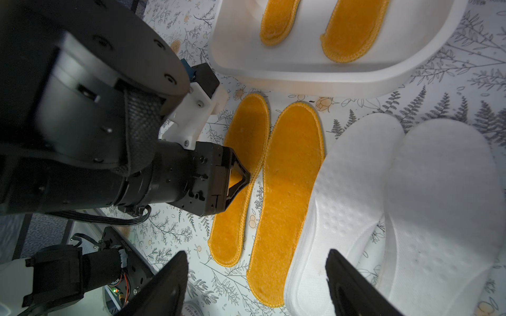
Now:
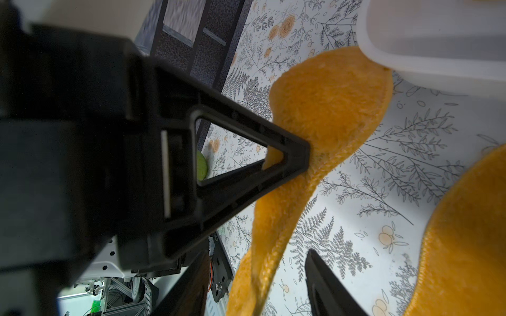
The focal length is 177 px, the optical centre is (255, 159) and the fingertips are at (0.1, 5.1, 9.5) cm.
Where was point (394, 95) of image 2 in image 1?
[242, 94]
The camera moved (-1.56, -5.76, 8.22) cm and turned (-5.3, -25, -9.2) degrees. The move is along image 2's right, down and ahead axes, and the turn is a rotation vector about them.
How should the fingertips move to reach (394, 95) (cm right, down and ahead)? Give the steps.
Same point in image 1: (242, 94)
Lens distortion: small
Without the rotation = (242, 94) rotated by (5.3, 25, 9.2) degrees = (337, 74)
Shift in x = 337 - 394 = -57 px
Pixels from centre = 337 - 255 = 82 px
Depth = (focal length * move right - pixels from centre * move ahead) / shift = (177 * (-1.56) - 82 * 8.22) / (-57) = (-276.12 - 674.04) / (-57) = -950.16 / (-57) = 16.7 cm
Right of the camera ≈ 13.1 cm
Down from the camera ≈ -5.6 cm
Offset = (right, down, depth) - fingertips = (13.1, -5.6, 16.7) - (0.1, 5.1, 9.5) = (13.0, -10.7, 7.2) cm
Between the fingers? no
